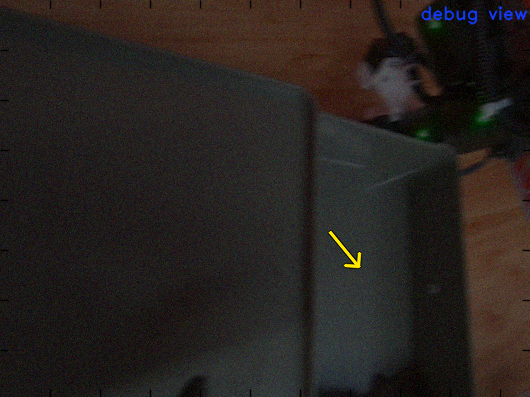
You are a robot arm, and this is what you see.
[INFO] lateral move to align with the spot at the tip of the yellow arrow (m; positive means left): -0.057
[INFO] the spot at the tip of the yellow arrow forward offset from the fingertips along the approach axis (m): 0.131
